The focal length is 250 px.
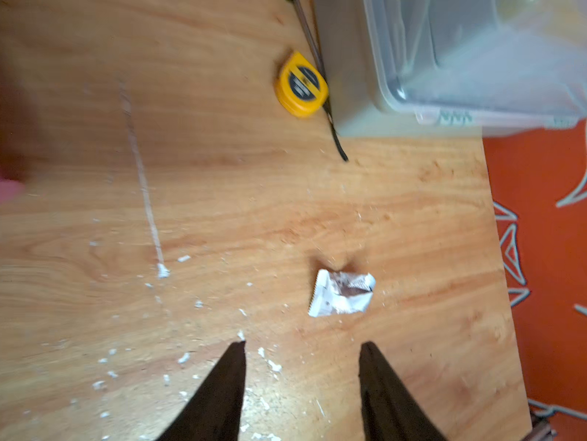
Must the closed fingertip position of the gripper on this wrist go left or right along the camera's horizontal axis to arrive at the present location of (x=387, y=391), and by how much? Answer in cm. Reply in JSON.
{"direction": "right", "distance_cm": 2.4}

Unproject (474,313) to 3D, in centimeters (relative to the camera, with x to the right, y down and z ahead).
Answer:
(30.0, 14.4, 40.5)

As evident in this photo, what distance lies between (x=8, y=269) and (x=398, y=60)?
14.29 inches

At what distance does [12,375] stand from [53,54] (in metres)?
0.243

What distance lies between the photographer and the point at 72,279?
0.676 feet

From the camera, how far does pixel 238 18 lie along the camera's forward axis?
0.288 metres

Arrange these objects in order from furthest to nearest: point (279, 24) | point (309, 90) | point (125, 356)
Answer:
point (279, 24) > point (309, 90) > point (125, 356)

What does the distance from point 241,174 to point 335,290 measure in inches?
6.16

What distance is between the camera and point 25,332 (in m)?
0.193

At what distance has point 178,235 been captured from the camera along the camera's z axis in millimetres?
240

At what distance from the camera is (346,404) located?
0.294 meters

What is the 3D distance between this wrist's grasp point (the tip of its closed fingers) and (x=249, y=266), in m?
0.176

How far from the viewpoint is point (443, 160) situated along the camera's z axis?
412mm

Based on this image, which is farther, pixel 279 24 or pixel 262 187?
pixel 279 24

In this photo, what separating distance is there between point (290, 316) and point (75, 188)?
231mm

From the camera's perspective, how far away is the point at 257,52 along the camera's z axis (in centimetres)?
29.3

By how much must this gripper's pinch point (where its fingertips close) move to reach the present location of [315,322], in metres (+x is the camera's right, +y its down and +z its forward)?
(0.024, 0.063, 0.192)

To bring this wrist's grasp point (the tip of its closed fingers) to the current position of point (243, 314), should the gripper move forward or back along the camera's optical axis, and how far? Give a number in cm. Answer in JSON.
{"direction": "forward", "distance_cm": 16.1}

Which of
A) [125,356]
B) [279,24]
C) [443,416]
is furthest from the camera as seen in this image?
[443,416]

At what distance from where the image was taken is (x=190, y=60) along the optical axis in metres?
0.261

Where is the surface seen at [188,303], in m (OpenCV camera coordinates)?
(-0.100, 0.074, 0.238)

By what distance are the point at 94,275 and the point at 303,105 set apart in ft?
0.847

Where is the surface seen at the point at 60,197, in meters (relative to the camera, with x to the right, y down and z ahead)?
(-0.194, -0.018, 0.208)

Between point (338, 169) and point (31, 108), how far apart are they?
0.987 ft

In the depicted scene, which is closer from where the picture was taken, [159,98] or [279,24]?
[159,98]

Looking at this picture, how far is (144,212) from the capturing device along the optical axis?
0.231 metres

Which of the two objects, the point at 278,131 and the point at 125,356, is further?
the point at 278,131
